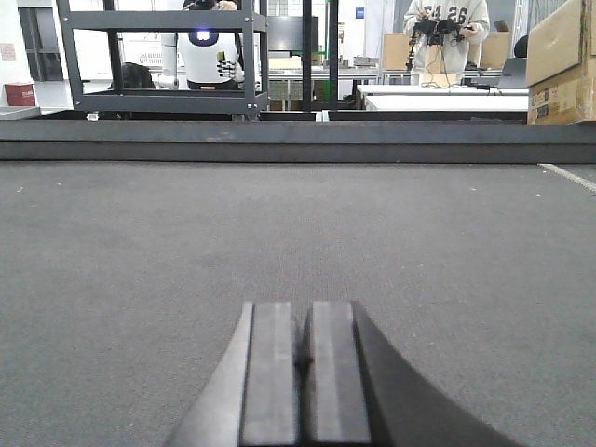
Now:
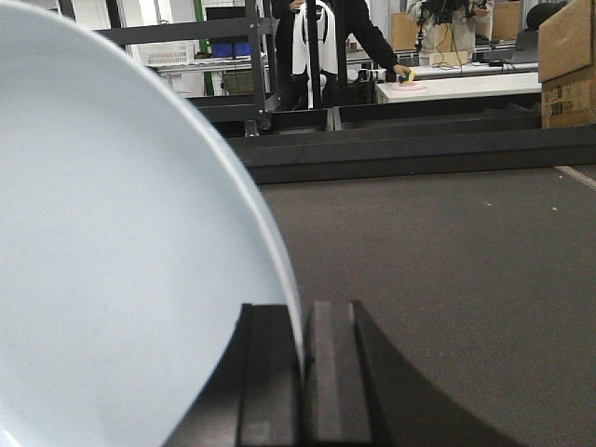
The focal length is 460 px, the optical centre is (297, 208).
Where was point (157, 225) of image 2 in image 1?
out of view
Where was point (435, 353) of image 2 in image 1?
[414, 303]
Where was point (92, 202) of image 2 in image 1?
out of view
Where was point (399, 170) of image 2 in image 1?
[386, 157]
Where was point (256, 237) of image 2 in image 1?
moved
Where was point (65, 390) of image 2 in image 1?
out of view
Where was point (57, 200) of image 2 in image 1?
out of view
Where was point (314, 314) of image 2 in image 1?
on the gripper
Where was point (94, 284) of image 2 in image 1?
out of view
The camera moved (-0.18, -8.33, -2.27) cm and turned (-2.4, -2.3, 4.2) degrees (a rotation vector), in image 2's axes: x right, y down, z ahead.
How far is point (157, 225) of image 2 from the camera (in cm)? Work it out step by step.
Match in image 1: out of view, so can't triangulate
Depth ≈ 14.3 cm
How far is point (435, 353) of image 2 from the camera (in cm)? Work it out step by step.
Match in image 1: (414, 303)
Lens distortion: small
Without the rotation = (414, 303) rotated by (2.4, 2.3, -4.2) degrees = (439, 275)
Disparity in y = 275 - 353 = -78 px
Pixels from centre = 275 - 208 = 67 px
Depth = (focal length * move down - pixels from centre * move ahead) / disparity = (460 * (-8.33) - 67 * (-2.27)) / (-78) = (-3831.8 - (-152.09)) / (-78) = -3679.71 / (-78) = 47.2 cm
